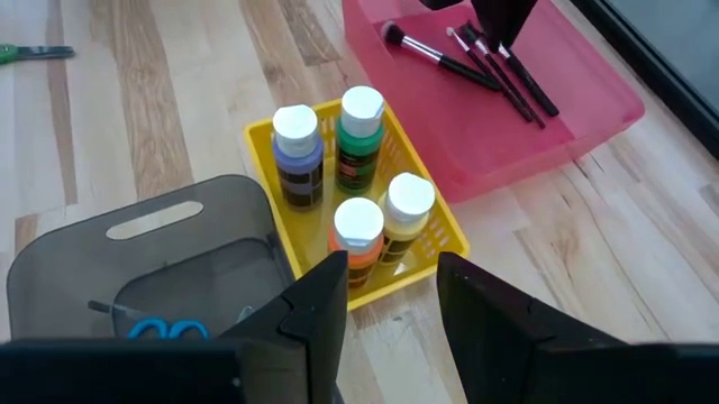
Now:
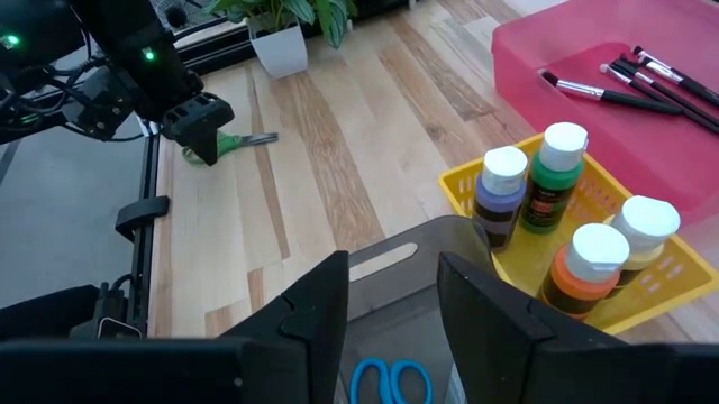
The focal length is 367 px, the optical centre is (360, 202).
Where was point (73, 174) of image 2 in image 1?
out of view
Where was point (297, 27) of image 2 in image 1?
out of view
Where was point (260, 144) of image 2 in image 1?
[53, 58]
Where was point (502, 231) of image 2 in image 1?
[304, 192]
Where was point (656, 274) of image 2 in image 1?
[433, 241]
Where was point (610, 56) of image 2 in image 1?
[459, 20]
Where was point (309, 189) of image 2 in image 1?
[114, 123]
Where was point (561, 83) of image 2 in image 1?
[406, 40]
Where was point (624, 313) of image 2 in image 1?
[404, 274]
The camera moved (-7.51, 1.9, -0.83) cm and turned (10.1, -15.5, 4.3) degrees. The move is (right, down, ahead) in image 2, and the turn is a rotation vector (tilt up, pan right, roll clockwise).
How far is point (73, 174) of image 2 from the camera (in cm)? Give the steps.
Match in image 1: out of view, so can't triangulate
Estimated depth ≈ 199.5 cm
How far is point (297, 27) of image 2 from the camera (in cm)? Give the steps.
Match in image 1: out of view, so can't triangulate
Estimated depth ≈ 47.2 cm
